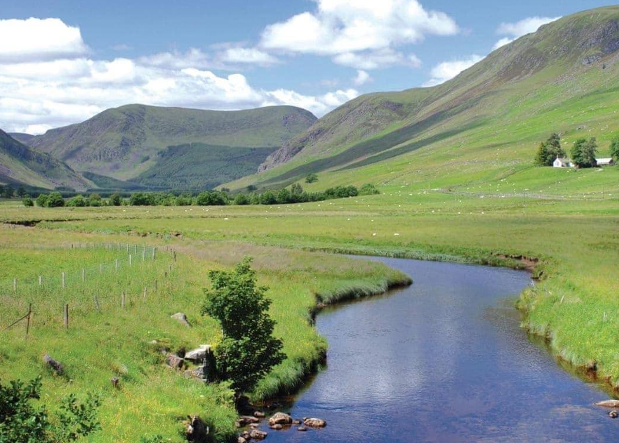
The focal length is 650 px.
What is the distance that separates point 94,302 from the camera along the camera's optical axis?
1505 inches

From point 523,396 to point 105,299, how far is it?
997 inches

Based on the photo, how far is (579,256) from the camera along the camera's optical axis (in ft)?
231

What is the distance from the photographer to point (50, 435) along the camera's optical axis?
2031 cm

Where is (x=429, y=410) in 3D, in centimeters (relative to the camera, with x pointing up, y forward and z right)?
(-985, 3384, 624)

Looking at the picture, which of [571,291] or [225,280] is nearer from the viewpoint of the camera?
[225,280]

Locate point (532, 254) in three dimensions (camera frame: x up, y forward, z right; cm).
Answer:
(-405, 7933, 2730)

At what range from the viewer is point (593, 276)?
57.0 metres

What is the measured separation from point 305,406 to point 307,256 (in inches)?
1761

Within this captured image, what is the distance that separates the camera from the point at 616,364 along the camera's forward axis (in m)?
37.0

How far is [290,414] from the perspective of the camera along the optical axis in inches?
1330

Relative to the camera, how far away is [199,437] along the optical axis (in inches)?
1117

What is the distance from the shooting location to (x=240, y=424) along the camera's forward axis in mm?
31716

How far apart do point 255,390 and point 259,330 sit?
11.1ft

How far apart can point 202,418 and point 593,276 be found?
136 feet

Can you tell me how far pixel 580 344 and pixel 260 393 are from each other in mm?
21244

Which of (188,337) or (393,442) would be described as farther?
(188,337)

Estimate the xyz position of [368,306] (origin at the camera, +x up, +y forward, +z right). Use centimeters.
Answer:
(-781, 5973, 542)

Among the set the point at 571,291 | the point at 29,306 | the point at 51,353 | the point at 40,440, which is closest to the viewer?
the point at 40,440

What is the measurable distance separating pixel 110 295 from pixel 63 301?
13.1 ft

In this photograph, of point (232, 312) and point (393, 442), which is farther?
point (232, 312)

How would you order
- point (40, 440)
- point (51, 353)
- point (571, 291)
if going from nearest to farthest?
1. point (40, 440)
2. point (51, 353)
3. point (571, 291)

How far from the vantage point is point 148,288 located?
4589 cm
